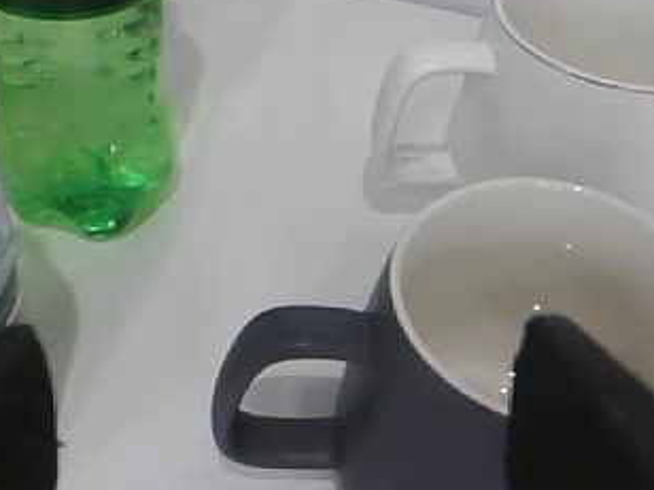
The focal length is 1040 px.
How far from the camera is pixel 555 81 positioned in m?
0.297

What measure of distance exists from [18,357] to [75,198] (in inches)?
9.15

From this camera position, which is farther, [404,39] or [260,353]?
[404,39]

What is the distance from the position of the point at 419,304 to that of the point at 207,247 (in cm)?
10.2

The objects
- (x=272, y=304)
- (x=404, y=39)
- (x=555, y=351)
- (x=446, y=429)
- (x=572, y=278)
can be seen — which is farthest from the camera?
(x=404, y=39)

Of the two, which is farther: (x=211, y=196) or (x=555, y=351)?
(x=211, y=196)

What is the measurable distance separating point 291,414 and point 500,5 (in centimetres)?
13.7

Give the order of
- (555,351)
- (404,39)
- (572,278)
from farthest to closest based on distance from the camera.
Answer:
(404,39)
(572,278)
(555,351)

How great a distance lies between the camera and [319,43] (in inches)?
17.01

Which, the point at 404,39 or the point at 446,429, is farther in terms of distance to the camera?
the point at 404,39

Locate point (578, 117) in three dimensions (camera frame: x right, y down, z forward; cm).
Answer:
(7.2, -3.7, 30.0)

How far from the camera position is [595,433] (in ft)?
0.321

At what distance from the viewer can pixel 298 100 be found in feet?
1.321

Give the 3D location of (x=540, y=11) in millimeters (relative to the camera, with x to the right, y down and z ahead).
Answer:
(70, -77, 342)

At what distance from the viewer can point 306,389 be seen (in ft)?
1.003

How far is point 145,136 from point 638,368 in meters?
0.168

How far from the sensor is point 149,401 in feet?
0.978

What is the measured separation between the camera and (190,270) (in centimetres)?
33.4

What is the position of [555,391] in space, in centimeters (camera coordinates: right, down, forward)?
(2.3, 1.5, 10.9)

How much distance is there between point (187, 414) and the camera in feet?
0.972

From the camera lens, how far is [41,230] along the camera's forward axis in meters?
0.341

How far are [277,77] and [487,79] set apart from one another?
0.118 m

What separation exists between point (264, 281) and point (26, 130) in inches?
3.46
